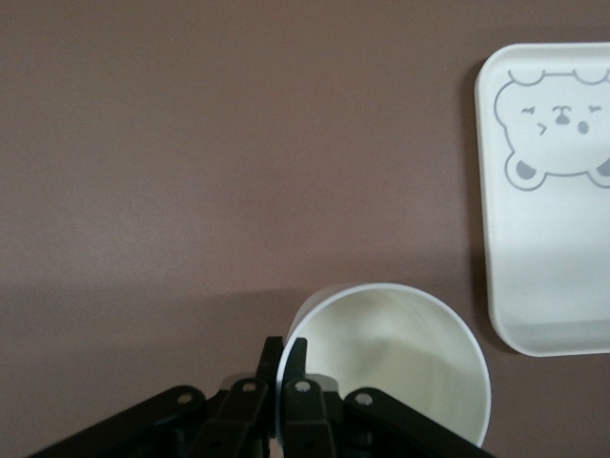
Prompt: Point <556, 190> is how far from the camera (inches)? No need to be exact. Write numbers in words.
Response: eleven inches

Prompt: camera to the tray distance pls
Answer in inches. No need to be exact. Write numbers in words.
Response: ten inches

